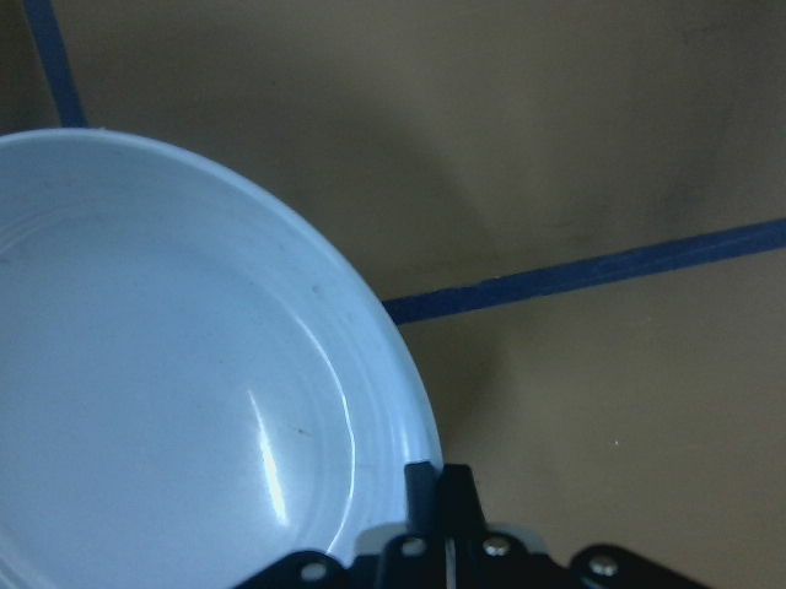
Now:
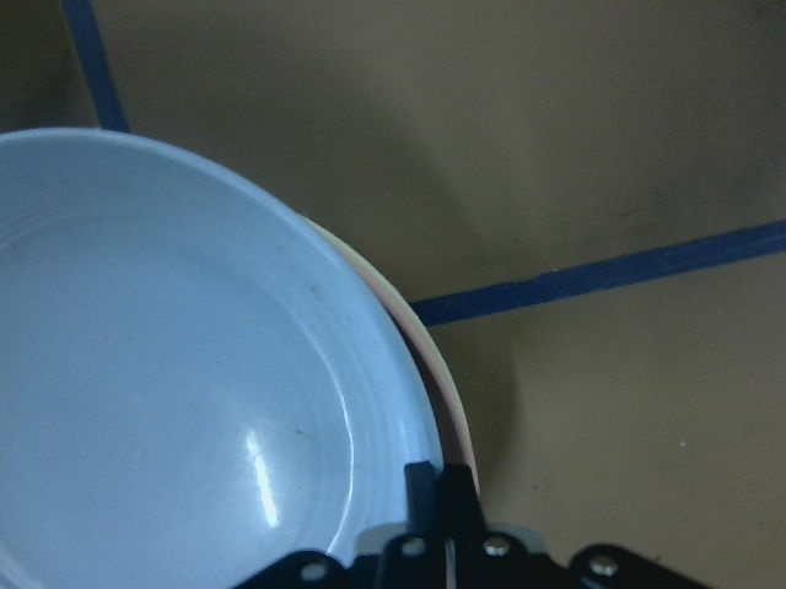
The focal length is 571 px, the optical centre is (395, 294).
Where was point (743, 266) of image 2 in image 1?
[671, 276]
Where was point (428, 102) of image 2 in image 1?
[379, 112]
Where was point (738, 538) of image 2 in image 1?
[664, 530]
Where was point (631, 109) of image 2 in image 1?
[570, 125]
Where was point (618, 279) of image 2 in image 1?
[555, 285]
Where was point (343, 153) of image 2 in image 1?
[297, 158]
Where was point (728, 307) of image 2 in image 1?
[657, 314]
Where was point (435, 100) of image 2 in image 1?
[386, 109]
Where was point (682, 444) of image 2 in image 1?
[613, 442]
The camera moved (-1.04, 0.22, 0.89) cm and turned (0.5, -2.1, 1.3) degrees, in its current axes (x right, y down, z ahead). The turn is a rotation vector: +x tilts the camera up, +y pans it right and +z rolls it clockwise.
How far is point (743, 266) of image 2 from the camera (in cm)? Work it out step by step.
In image 1: (671, 276)
Lens distortion: small
Without the rotation = (671, 276) rotated by (-0.5, 2.1, -1.3) degrees = (697, 274)
Shift in x = 697 − 743 = -46 px
Pixels from centre = 697 − 395 = 302 px
Depth = (focal length × move right − pixels from centre × move ahead) / shift = (571 × (-1.04) − 302 × 0.89) / (-46) = (-593.84 − 268.78) / (-46) = -862.62 / (-46) = 18.8 cm
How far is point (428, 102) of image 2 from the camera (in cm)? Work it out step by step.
In image 1: (379, 112)
Lens distortion: small
Without the rotation = (379, 112) rotated by (-0.5, 2.1, -1.3) degrees = (396, 118)
Shift in x = 396 − 428 = -32 px
Pixels from centre = 396 − 395 = 1 px
Depth = (focal length × move right − pixels from centre × move ahead) / shift = (571 × (-1.04) − 1 × 0.89) / (-32) = (-593.84 − 0.89) / (-32) = -594.73 / (-32) = 18.6 cm
